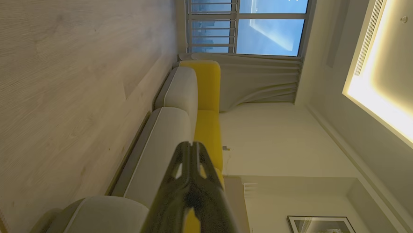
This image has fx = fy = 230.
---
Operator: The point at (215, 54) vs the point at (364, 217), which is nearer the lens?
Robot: the point at (364, 217)
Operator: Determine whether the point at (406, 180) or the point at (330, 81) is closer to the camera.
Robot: the point at (406, 180)
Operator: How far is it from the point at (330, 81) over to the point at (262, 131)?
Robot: about 1.33 m
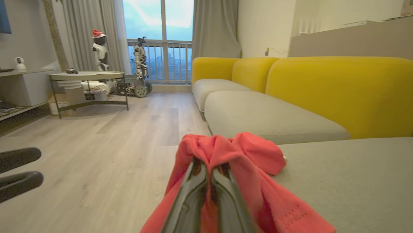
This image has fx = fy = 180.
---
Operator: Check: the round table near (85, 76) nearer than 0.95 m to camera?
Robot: no
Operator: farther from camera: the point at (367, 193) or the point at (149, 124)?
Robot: the point at (149, 124)
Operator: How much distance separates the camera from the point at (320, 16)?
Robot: about 1.91 m
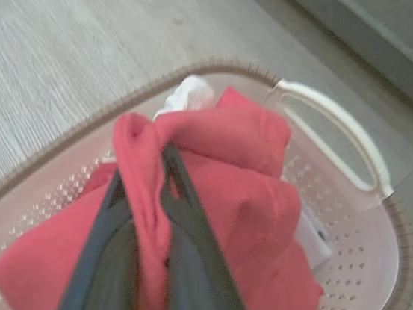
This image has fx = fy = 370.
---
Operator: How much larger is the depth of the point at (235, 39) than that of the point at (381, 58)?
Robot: about 0.09 m
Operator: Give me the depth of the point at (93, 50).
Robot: about 0.48 m
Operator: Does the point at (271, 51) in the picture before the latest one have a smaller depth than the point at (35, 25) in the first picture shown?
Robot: no
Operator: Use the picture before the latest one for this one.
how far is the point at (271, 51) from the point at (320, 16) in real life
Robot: about 0.61 m
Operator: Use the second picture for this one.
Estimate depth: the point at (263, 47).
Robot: about 2.60 m
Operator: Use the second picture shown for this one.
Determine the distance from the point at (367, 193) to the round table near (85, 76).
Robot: about 2.36 m
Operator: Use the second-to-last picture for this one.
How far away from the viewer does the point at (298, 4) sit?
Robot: about 1.91 m
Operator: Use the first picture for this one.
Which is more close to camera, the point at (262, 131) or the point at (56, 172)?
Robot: the point at (56, 172)
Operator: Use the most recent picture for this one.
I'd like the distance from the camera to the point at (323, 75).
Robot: about 0.50 m
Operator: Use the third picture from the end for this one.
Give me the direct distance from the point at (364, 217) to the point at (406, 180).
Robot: about 0.55 m
